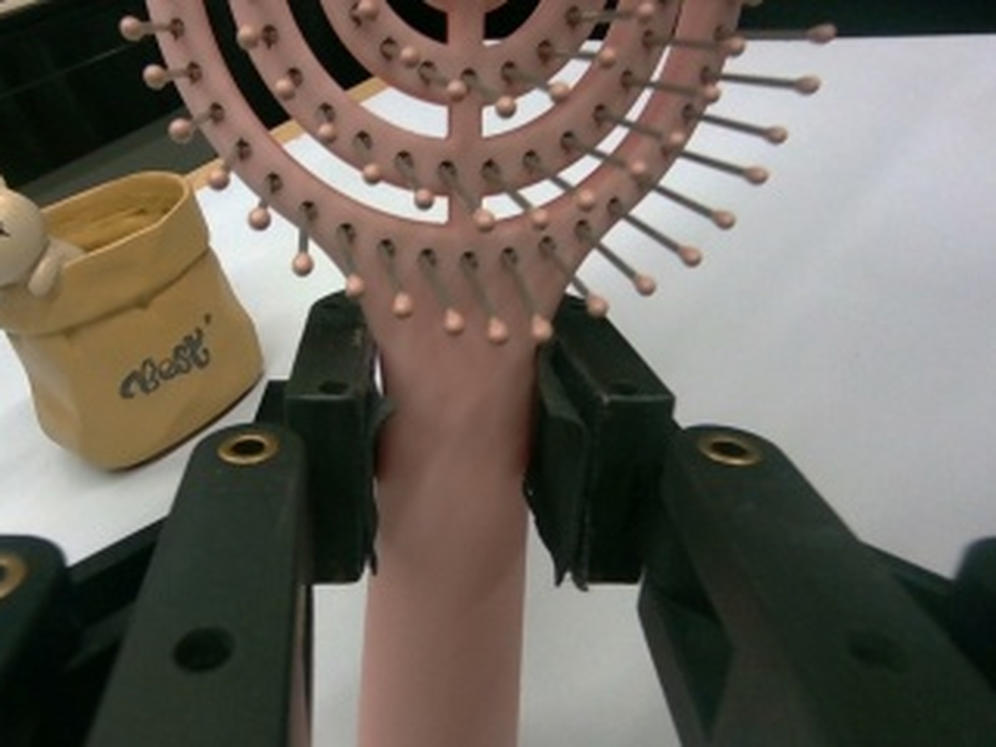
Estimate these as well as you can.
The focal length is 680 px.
<question>Can you estimate how long the small tan pouch-shaped pot is?</question>
<answer>0.100m</answer>
<question>Quick check: width of the small tan pouch-shaped pot?</question>
<answer>0.069m</answer>
<question>Which is further off, the pink hairbrush or the small tan pouch-shaped pot?</question>
<answer>the small tan pouch-shaped pot</answer>
<question>Estimate how far the small tan pouch-shaped pot seen at (138, 343) lies from the pink hairbrush seen at (449, 272) in the physical scene.</question>
<answer>0.158m</answer>
